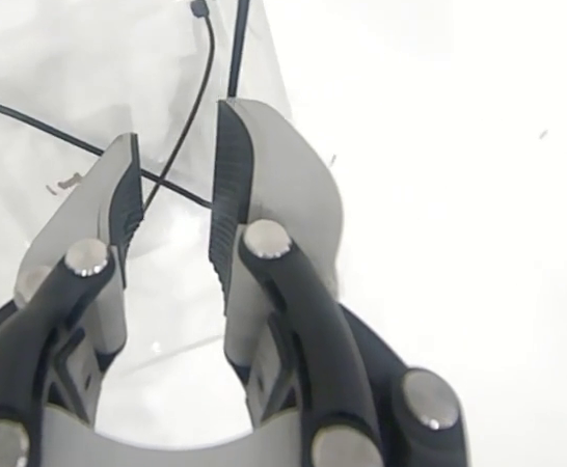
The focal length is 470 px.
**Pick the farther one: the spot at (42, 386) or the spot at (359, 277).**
The spot at (359, 277).

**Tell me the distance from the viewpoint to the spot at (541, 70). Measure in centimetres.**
17.1 cm.

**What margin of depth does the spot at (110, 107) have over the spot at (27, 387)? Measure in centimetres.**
6.3 cm.

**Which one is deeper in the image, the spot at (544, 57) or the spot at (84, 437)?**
The spot at (544, 57).

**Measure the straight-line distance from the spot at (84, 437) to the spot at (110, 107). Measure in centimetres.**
9.4 cm.

